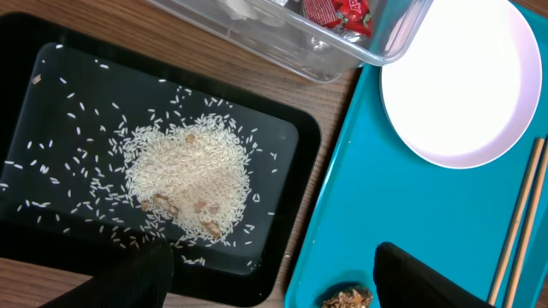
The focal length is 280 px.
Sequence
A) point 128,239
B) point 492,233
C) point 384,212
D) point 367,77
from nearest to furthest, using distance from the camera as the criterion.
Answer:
1. point 128,239
2. point 367,77
3. point 384,212
4. point 492,233

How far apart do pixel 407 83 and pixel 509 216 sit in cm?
21.1

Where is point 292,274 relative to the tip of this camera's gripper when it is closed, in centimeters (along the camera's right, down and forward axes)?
(2.0, 9.3, 19.9)

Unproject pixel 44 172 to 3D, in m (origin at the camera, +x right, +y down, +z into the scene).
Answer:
(-0.207, 0.016, 0.248)

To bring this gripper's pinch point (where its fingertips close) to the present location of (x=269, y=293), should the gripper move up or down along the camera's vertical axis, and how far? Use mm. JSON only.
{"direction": "down", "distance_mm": 94}

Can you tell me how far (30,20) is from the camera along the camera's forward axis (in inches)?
8.21

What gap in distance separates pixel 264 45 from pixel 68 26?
17.5 cm

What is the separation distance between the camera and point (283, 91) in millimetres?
280

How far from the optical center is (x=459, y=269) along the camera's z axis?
327 millimetres

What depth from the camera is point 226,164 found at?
0.891 feet

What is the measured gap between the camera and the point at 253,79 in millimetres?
274

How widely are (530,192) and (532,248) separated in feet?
0.229

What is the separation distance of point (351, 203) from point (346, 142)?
2.60 inches

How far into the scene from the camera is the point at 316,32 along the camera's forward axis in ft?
0.587

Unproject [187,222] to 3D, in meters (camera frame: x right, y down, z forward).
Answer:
(-0.085, 0.065, 0.270)

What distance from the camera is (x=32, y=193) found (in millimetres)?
248

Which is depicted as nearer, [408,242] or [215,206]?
[215,206]

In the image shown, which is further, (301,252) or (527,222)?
(527,222)

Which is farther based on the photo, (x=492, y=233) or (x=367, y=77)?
(x=492, y=233)

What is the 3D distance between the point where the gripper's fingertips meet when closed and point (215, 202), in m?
0.187

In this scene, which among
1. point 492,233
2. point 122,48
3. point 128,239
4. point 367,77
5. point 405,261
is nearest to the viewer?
point 405,261

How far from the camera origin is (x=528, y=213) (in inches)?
13.14

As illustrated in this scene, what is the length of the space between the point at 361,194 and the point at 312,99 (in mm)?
114

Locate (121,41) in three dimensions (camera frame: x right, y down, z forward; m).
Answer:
(-0.140, -0.104, 0.252)

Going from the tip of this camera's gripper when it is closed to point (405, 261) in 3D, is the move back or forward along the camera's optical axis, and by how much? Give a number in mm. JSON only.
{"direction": "back", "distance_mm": 19}

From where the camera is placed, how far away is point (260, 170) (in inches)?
10.96
